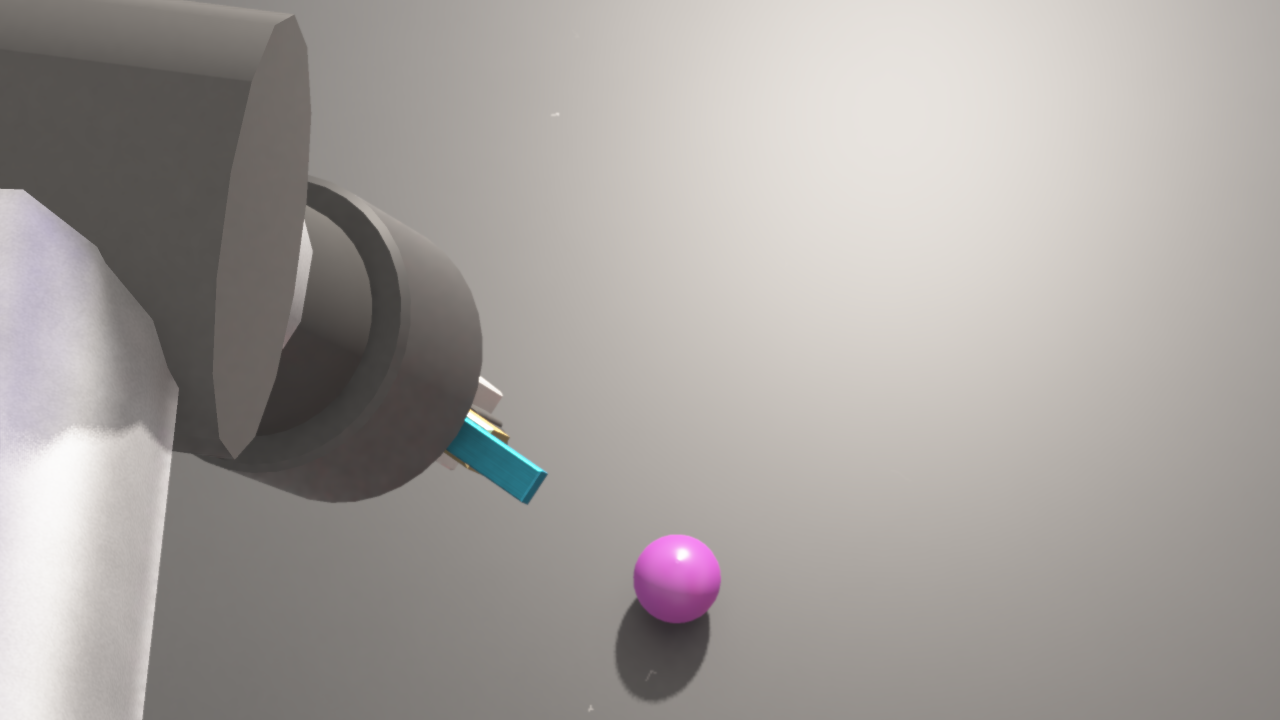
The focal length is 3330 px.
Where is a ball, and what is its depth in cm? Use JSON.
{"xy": [677, 578], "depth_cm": 106.2}
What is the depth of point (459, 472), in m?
1.109
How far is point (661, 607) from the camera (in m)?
1.066
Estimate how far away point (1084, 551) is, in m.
1.097
